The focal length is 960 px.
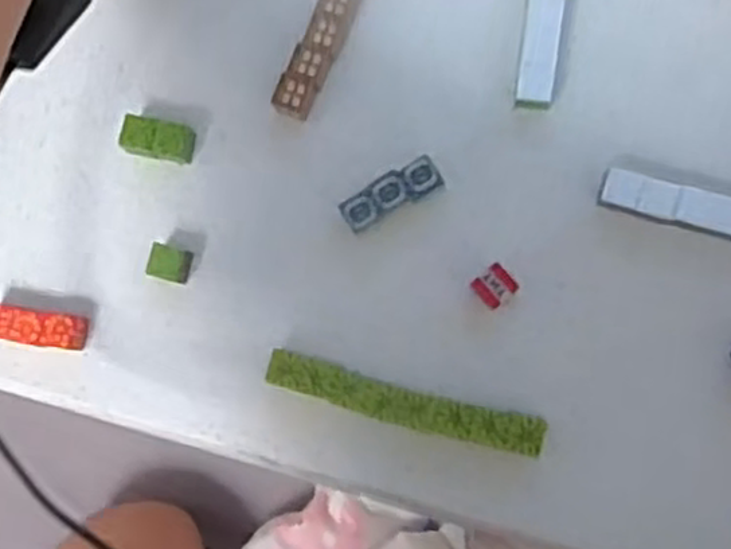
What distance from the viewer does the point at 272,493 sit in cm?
83.1

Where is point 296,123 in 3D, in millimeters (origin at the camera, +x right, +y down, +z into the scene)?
(-43, -94, 593)

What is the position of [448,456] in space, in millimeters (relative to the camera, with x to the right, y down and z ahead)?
(49, 107, 569)

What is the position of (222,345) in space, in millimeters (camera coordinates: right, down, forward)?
(-88, 43, 588)

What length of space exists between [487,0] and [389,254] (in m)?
0.16

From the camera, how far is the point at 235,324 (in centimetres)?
58.8

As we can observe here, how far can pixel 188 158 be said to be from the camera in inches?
23.37

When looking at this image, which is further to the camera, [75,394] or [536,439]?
[75,394]

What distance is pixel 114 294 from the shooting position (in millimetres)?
598

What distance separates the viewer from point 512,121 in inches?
22.65

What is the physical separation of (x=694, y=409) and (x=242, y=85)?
33.1 cm

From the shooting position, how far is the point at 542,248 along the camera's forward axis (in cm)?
56.4

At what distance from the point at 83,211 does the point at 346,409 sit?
0.21m

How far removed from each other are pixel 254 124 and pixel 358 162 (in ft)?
0.23

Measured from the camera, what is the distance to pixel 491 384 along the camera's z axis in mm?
569

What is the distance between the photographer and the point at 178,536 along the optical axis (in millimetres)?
794

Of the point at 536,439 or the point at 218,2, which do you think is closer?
the point at 536,439

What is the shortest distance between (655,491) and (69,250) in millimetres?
382

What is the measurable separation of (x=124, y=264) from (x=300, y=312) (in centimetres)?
11.6

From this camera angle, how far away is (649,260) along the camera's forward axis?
1.807 ft
